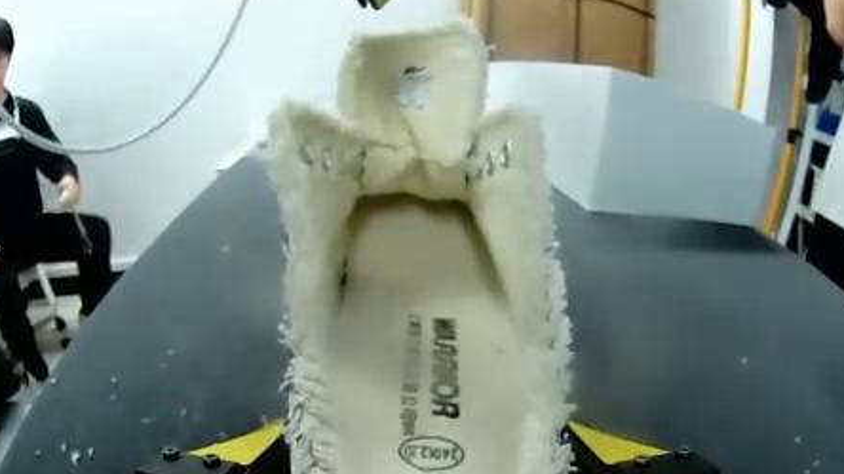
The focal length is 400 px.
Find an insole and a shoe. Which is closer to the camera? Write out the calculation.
Insole: pixel (434, 355), depth ≈ 13.7 cm
Shoe: pixel (537, 332), depth ≈ 10.1 cm
Comparison: 10.1 < 13.7
Closer: shoe
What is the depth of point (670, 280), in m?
0.25
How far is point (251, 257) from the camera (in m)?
0.24
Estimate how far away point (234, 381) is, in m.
0.15
